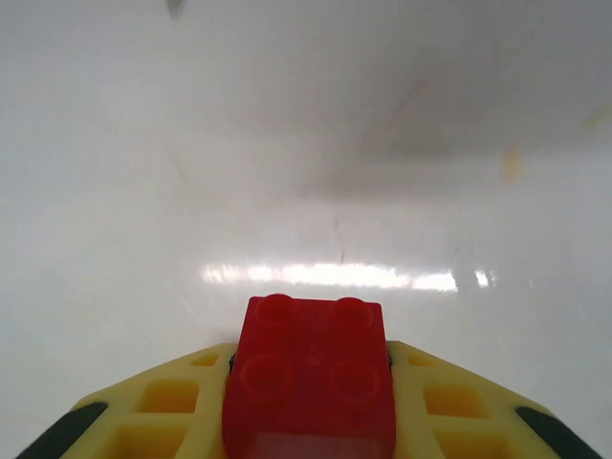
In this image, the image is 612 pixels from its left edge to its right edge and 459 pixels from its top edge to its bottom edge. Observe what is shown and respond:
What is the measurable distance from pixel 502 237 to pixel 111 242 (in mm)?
187

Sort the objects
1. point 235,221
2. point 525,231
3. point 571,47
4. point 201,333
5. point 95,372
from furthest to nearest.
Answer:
point 95,372
point 201,333
point 235,221
point 525,231
point 571,47

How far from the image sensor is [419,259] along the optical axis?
0.162 meters

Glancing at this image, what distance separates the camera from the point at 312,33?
14.0 centimetres

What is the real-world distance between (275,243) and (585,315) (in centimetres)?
13.5

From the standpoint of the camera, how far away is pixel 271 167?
6.39 inches

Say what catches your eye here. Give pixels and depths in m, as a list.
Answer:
- small red plastic four-stud brick (311, 367): 0.065 m

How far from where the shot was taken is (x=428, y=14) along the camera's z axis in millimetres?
130

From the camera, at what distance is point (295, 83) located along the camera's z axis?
0.148 metres

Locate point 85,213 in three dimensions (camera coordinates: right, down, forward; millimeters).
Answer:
(-113, -8, 193)

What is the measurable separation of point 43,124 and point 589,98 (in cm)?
23.0

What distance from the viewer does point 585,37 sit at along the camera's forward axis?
0.402 feet

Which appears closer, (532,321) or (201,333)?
(532,321)

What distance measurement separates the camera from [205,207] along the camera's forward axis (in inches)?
6.94

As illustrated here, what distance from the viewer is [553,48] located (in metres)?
0.125

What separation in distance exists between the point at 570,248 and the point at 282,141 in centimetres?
12.3

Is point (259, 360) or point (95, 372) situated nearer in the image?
point (259, 360)

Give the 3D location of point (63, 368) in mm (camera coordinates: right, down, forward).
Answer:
(-157, 91, 242)
